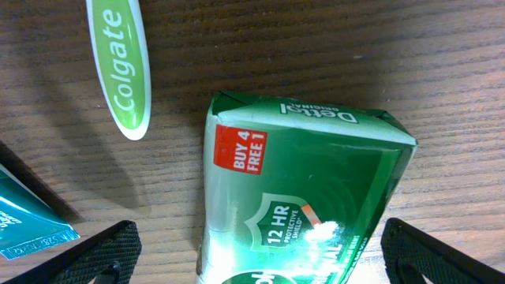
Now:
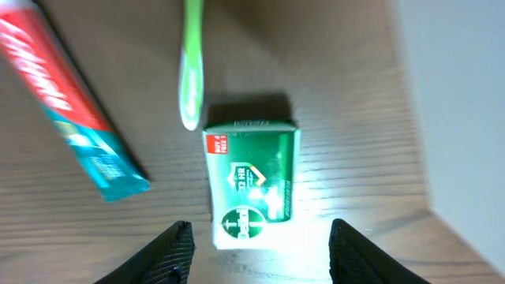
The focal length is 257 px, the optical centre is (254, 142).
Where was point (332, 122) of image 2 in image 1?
[404, 115]
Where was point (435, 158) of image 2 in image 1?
out of view
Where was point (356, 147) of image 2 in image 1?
[439, 157]
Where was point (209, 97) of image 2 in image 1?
[164, 72]
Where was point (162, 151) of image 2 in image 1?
[90, 175]
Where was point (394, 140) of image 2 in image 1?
out of view
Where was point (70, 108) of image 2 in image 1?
out of view
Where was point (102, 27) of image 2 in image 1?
out of view
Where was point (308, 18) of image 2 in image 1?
out of view
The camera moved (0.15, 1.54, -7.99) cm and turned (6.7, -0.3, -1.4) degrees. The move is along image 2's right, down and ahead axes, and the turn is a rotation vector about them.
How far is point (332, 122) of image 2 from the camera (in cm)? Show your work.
In image 1: (404, 115)
Lens distortion: small
Without the rotation = (404, 115) rotated by (-6.7, 0.3, 1.4) degrees = (405, 149)
Shift in x = 405 - 332 = 73 px
Pixels from centre = 405 - 254 = 151 px
Depth = (focal length × move right - pixels from centre × move ahead) / shift = (257 × 0.15 - 151 × (-7.99)) / 73 = (38.55 - (-1206.49)) / 73 = 1245.04 / 73 = 17.1 cm
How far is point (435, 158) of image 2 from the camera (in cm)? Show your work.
In image 1: out of view, so can't triangulate
Depth ≈ 18.1 cm
